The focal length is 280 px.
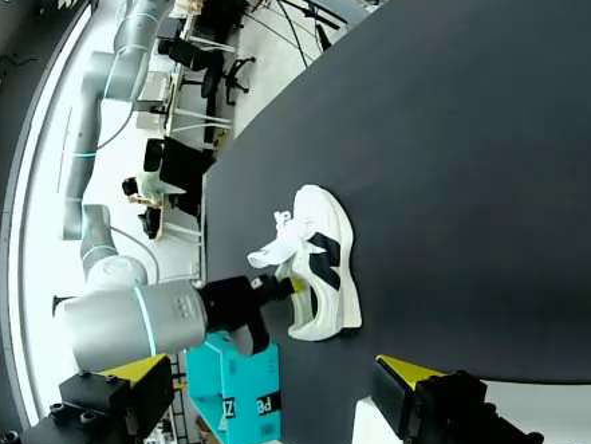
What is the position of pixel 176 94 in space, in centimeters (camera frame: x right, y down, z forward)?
(-139.2, -158.1, 296.5)

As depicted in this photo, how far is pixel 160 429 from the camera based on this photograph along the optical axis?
93.38 inches

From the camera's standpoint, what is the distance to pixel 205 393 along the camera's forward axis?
34.45 inches

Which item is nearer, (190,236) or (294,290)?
(294,290)

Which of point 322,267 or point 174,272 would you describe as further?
point 174,272

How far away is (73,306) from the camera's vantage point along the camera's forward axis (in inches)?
9.47

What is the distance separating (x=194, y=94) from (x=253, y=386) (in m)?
4.281

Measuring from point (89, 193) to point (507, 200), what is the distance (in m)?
3.749

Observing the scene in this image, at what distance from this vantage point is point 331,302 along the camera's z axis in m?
0.440

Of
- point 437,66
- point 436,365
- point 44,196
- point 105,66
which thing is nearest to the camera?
point 436,365

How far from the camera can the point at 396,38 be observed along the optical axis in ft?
1.407

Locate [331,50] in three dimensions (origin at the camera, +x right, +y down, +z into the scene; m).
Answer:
(0.093, -0.412, 0.584)

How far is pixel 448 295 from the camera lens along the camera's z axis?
0.337 metres

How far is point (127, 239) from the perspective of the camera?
2.966 meters

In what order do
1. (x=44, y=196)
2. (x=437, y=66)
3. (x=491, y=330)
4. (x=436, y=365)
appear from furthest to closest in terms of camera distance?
(x=44, y=196) > (x=437, y=66) > (x=436, y=365) > (x=491, y=330)

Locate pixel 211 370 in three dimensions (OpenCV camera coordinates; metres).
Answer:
(-0.310, 0.549, 0.912)

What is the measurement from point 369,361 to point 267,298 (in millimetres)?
210

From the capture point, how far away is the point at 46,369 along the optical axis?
6.633 ft

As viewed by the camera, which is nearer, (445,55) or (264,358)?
(445,55)

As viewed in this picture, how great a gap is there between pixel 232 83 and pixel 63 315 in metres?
3.392

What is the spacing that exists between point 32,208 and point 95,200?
892 millimetres

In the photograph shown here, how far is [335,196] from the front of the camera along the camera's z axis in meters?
0.546

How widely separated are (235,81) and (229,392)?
3298 mm
